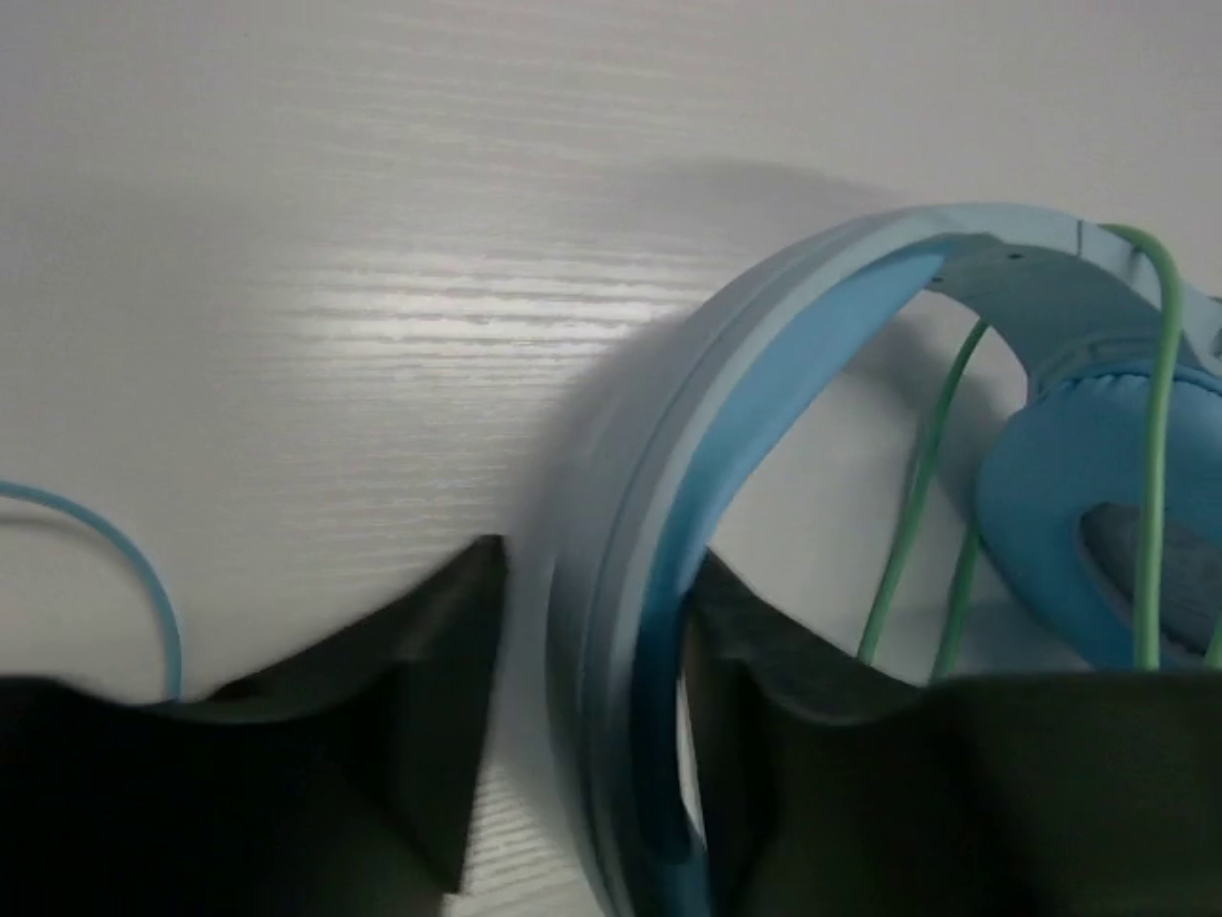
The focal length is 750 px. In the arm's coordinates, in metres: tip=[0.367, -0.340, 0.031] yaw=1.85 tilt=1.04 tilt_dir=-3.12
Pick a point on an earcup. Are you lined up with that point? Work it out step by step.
Earcup: at (1066, 457)
Spot straight below the gripper: (561, 550)
Gap right in the picture ≈ 0.109 m
Gap up in the picture ≈ 0.022 m
Picture right, in the arm's axes = (cos(yaw), sin(yaw)) = (cos(1.85), sin(1.85)) = (-0.276, 0.961)
Picture up, in the arm's axes = (-sin(yaw), cos(yaw)) = (-0.961, -0.276)
Move = gap right × picture right + gap up × picture up = 0.109 × (-0.276, 0.961) + 0.022 × (-0.961, -0.276) = (-0.051, 0.099) m
Target = tip + move = (0.367, -0.340) + (-0.051, 0.099) = (0.316, -0.241) m
Distance to move = √((-0.051)² + 0.099²) = 0.111 m
Lined up (within 0.02 m)? 0.111 ≥ 0.02, so no
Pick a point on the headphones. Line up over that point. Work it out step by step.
Headphones: at (1066, 287)
Spot straight below the gripper: (561, 550)
Gap right in the picture ≈ 0.087 m
Gap up in the picture ≈ 0.053 m
Picture right, in the arm's axes = (cos(yaw), sin(yaw)) = (cos(1.85), sin(1.85)) = (-0.276, 0.961)
Picture up, in the arm's axes = (-sin(yaw), cos(yaw)) = (-0.961, -0.276)
Move = gap right × picture right + gap up × picture up = 0.087 × (-0.276, 0.961) + 0.053 × (-0.961, -0.276) = (-0.075, 0.069) m
Target = tip + move = (0.367, -0.340) + (-0.075, 0.069) = (0.292, -0.271) m
Distance to move = √((-0.075)² + 0.069²) = 0.102 m
Lined up before the move (within 0.02 m)? 0.102 ≥ 0.02, so no
